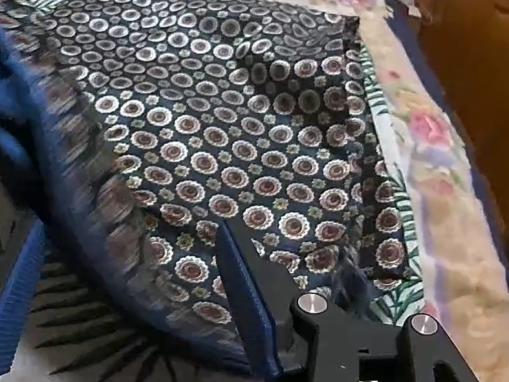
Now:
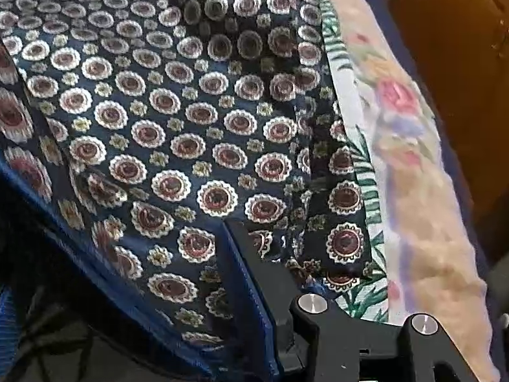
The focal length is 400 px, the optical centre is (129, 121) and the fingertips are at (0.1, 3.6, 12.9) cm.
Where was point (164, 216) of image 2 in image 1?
[255, 244]
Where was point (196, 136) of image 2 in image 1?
[273, 178]
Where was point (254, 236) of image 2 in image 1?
[322, 252]
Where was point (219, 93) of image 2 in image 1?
[286, 142]
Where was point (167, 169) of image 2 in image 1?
[254, 205]
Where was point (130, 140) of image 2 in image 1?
[221, 182]
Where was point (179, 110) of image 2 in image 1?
[256, 157]
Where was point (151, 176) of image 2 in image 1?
[241, 211]
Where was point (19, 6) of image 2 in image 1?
[106, 67]
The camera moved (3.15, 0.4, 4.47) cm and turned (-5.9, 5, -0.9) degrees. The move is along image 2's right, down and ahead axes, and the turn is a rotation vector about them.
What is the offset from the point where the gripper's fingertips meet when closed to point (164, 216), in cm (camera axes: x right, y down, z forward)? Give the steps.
Same point in image 1: (255, 244)
Lens distortion: too large to triangulate
Estimated depth ≈ 14.8 cm
Right of the camera = (x − centre x) × depth ÷ focal length = (164 − 129) × 14.8 ÷ 400 = 1.3 cm
Down from the camera = (y − centre y) × depth ÷ focal length = (216 − 121) × 14.8 ÷ 400 = 3.5 cm
Offset = (right, down, depth) − fingertips = (1.3, 3.5, 14.8) − (0.1, 3.6, 12.9) = (1.2, -0.1, 1.9) cm
Would the fingertips close on that exact spot? no
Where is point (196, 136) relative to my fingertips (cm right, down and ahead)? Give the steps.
Same point in image 1: (273, 178)
Lens distortion: too large to triangulate
Estimated depth ≈ 17.6 cm
Right of the camera = (x − centre x) × depth ÷ focal length = (196 − 129) × 17.6 ÷ 400 = 2.9 cm
Down from the camera = (y − centre y) × depth ÷ focal length = (136 − 121) × 17.6 ÷ 400 = 0.7 cm
Offset = (right, down, depth) − fingertips = (2.9, 0.7, 17.6) − (0.1, 3.6, 12.9) = (2.8, -2.9, 4.7) cm
Would the fingertips close on that exact spot? no
